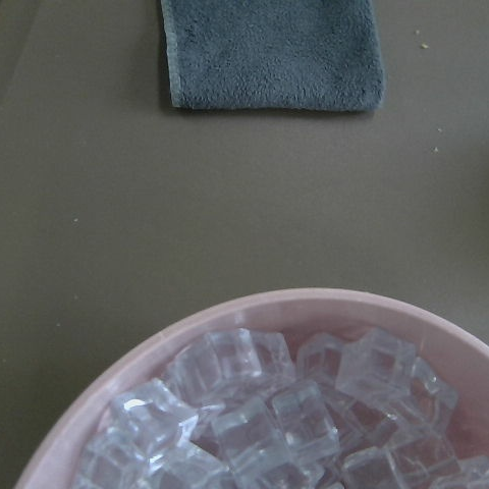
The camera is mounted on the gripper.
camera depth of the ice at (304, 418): 0.193 m.
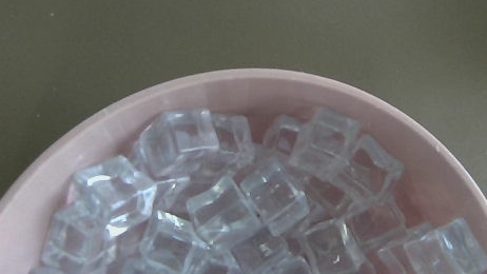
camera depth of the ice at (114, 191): 0.189 m.
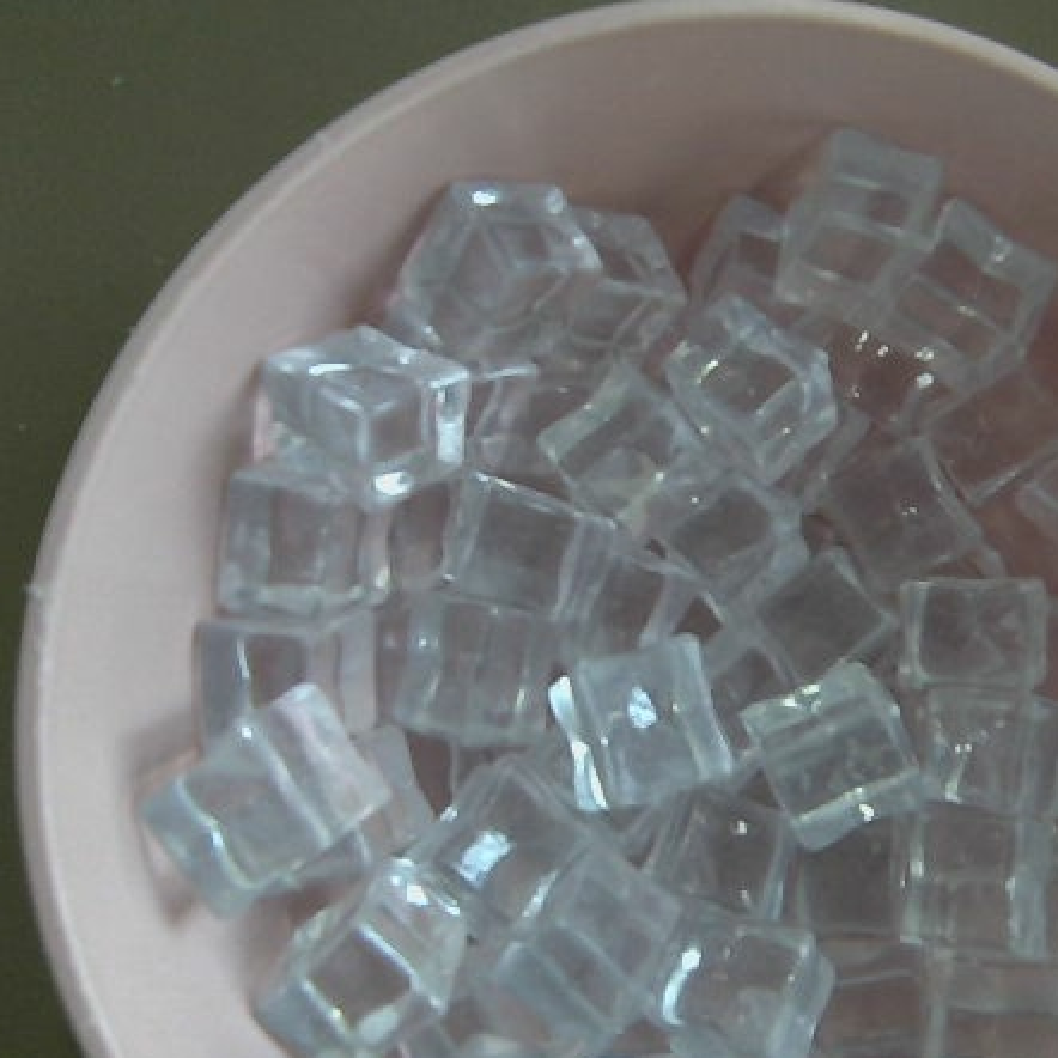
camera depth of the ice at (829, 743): 0.201 m.
